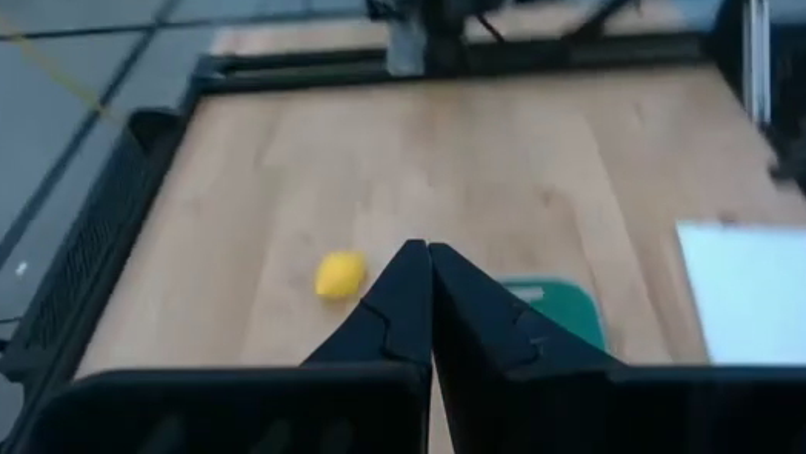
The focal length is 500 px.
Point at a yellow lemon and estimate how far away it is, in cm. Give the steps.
Location: (340, 276)
Edges: (317, 274), (365, 274)
Apparent size = 365 − 317 = 48 px
Actual size ≈ 4.5 cm
Depth = focal length × actual size / apparent size = 500 × 4.5 / 48 = 46.9 cm
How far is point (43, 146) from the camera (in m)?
1.929
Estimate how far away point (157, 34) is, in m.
2.470
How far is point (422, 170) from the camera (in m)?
0.582
